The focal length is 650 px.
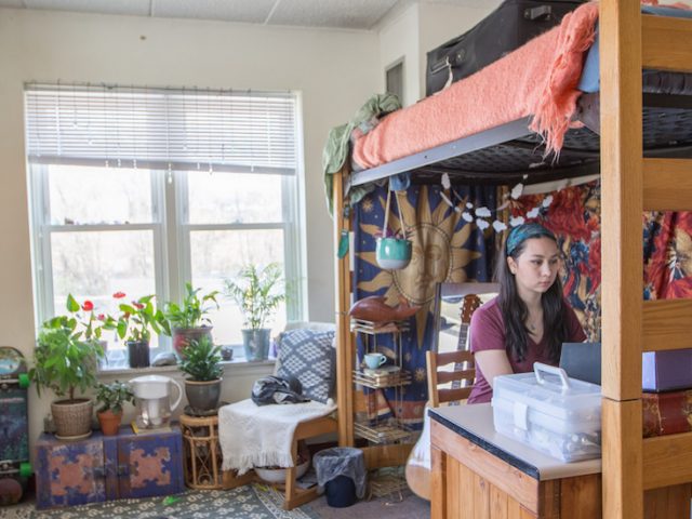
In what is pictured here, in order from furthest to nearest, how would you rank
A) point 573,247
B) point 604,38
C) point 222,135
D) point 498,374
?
point 222,135 → point 573,247 → point 498,374 → point 604,38

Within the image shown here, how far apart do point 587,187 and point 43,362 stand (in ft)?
9.78

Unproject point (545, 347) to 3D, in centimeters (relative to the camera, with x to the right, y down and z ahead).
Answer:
(68, 30, 223)

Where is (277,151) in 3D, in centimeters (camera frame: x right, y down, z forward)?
(-44, -68, 417)

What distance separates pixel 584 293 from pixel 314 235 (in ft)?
5.59

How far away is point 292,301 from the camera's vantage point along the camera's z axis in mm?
4242

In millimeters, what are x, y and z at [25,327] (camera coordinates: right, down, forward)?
(-1813, 382, 3703)

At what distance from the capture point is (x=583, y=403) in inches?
56.2

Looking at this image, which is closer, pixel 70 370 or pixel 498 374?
pixel 498 374

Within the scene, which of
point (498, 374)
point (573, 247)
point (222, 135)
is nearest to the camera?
point (498, 374)

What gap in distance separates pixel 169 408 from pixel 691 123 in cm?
302

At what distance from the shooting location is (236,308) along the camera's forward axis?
4.16 meters

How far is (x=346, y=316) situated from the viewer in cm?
367

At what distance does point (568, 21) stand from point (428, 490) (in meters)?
2.29

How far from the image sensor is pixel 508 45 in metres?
2.33

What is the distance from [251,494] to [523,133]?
2561 millimetres

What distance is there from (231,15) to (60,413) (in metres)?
2.46

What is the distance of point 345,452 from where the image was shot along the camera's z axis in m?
3.49

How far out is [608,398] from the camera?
1.37 metres

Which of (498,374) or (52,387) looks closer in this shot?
(498,374)

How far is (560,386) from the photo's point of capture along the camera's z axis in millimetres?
1541

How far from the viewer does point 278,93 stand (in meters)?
4.14
